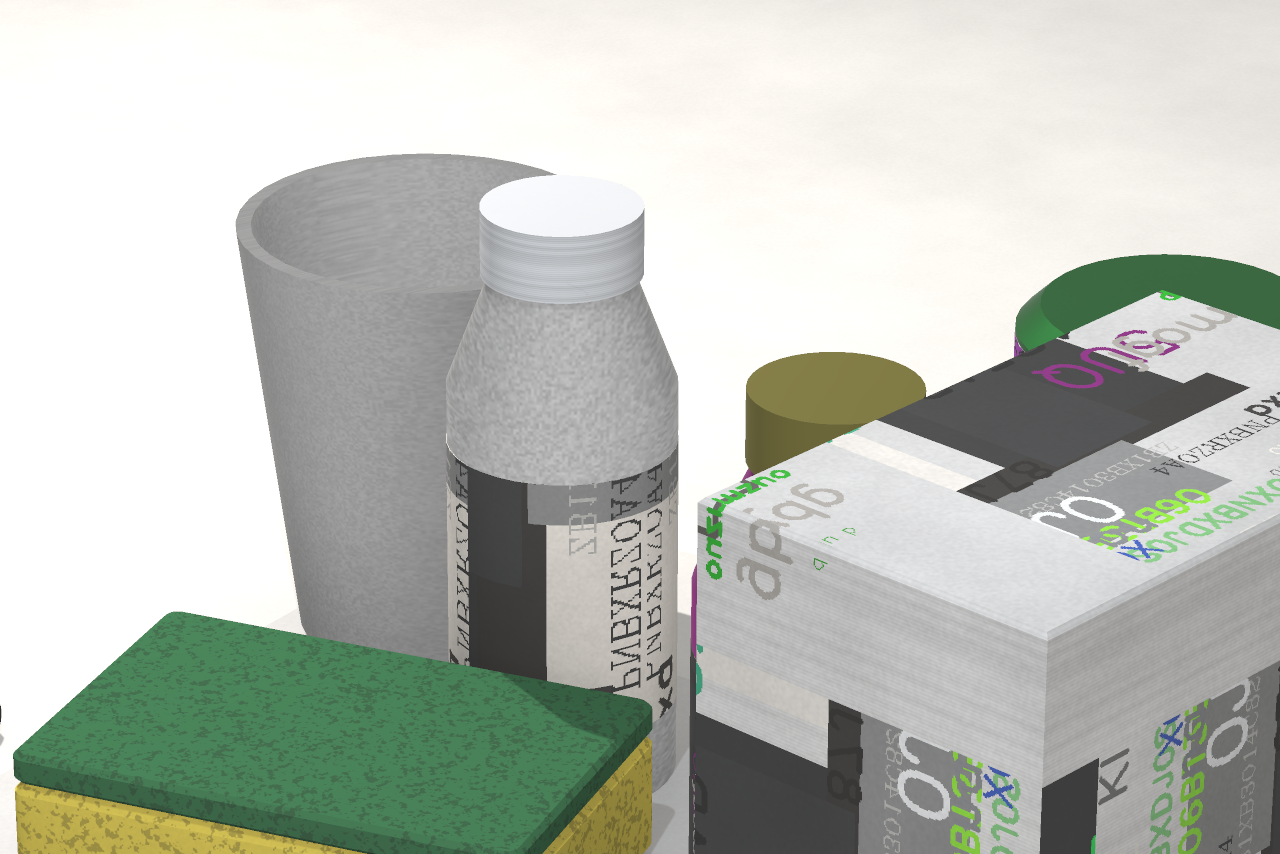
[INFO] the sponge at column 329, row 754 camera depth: 98.8 cm.
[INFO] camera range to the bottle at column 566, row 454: 100.2 cm.
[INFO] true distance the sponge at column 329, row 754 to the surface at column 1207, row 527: 26.7 cm.
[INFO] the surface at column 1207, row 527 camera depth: 76.1 cm.
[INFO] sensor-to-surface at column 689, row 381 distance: 121.6 cm.
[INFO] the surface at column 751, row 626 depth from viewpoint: 76.9 cm.
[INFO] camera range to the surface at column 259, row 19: 142.6 cm.
